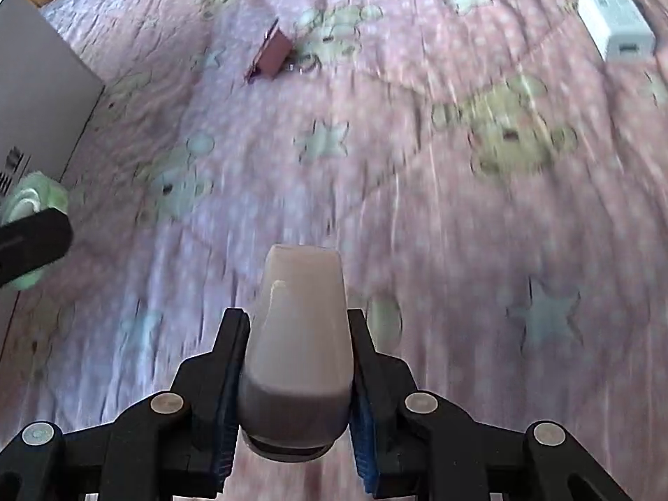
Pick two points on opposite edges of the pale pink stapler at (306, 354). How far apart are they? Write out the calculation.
Real span ~ 2.4 cm
Endpoints: (245, 351), (353, 357)
Apparent span = sqrt((353 - 245)**2 + (357 - 351)**2) = 108 px
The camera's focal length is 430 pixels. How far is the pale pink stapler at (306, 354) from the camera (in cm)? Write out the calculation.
Depth = focal length * real span / apparent span = 430 * 2.4 / 108 = 9.6 cm
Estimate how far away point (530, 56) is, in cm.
18.2
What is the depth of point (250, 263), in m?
0.19
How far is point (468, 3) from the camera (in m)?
0.21
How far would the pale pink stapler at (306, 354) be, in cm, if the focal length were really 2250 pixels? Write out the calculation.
Depth = focal length * real span / apparent span = 2250 * 2.4 / 108 = 50.0 cm
